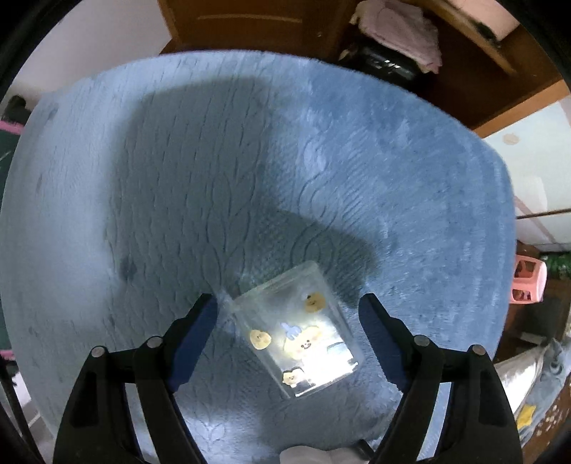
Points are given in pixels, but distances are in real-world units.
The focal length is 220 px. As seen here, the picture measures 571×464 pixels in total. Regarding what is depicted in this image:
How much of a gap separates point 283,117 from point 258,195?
0.178 ft

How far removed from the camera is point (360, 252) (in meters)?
0.124

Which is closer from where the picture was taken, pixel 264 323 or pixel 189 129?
pixel 264 323

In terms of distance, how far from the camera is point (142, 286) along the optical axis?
0.114 metres

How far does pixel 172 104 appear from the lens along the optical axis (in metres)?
0.118

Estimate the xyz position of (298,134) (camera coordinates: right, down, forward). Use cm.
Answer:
(0.8, -6.4, 12.4)

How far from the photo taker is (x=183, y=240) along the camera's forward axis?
117mm

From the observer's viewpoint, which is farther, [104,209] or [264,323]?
[104,209]

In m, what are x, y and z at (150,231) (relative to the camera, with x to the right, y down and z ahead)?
(-0.083, -0.005, 0.116)

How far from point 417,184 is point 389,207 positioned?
0.031 metres

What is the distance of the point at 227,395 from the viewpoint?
0.115 meters

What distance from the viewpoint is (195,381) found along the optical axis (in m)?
0.114

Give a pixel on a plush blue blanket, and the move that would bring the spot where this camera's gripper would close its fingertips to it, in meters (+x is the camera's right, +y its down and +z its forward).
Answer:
[321, 142], offset (0.022, -0.094, -0.006)

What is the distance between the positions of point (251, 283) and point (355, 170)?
9.1cm

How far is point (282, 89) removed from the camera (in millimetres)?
124

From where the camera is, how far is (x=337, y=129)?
0.126 m

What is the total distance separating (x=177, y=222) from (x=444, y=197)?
18.2 cm
